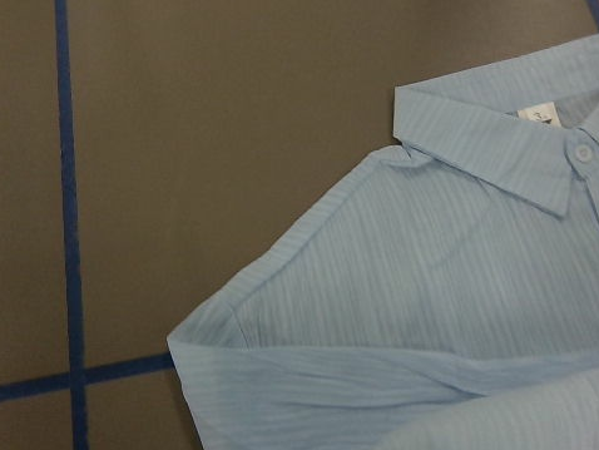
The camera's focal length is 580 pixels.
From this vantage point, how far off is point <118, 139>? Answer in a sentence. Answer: I'd say 419 mm.
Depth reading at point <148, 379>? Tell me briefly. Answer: 365 mm.
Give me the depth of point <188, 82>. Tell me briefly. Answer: About 429 mm from the camera.
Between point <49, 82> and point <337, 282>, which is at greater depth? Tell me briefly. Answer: Point <49, 82>.
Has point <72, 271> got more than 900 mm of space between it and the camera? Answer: No.
